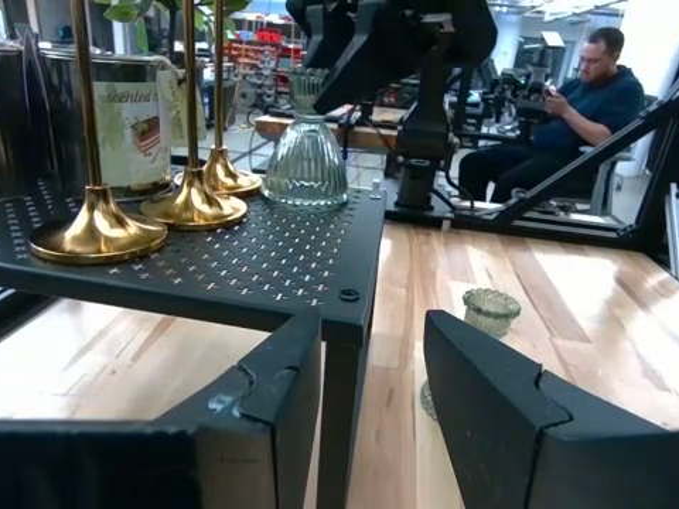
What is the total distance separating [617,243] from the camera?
2.662 feet

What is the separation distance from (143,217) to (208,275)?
89mm

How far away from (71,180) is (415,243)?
535 mm

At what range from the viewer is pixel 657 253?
79.9cm

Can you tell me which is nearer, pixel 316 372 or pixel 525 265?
pixel 316 372

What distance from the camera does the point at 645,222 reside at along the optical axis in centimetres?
79.3

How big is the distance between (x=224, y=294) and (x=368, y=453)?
19.8cm

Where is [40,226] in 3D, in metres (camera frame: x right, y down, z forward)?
(-0.182, -0.017, 0.273)

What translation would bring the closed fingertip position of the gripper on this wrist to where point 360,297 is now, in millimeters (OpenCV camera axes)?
(2, 1, 121)

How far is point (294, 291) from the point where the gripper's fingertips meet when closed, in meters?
0.124

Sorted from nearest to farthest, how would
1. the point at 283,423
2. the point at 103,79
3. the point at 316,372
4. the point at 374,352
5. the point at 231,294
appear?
the point at 283,423 < the point at 316,372 < the point at 231,294 < the point at 103,79 < the point at 374,352

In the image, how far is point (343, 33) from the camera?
14.03 inches

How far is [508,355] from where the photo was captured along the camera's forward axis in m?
0.080

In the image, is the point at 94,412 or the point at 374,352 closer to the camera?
the point at 94,412

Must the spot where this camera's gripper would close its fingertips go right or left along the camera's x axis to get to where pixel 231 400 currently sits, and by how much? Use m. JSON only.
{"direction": "left", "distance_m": 0.024}

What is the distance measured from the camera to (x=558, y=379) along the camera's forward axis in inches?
2.79

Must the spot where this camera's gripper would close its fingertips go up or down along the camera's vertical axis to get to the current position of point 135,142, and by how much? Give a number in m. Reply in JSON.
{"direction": "up", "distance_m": 0.098}

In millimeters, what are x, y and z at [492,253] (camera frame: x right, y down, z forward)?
(248, -1, 745)

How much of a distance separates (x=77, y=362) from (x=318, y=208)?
0.265m

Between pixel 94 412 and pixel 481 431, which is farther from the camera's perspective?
pixel 94 412

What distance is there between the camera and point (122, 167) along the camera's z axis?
319 mm

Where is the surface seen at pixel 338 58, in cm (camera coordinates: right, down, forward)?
(-0.1, -15.6, 36.6)

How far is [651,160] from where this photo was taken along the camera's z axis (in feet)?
2.652

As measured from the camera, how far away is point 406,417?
38.5 centimetres

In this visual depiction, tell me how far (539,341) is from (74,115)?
0.495 m

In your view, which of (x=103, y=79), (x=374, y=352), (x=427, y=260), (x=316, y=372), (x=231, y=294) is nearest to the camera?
(x=316, y=372)

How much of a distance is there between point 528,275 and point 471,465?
0.651 metres
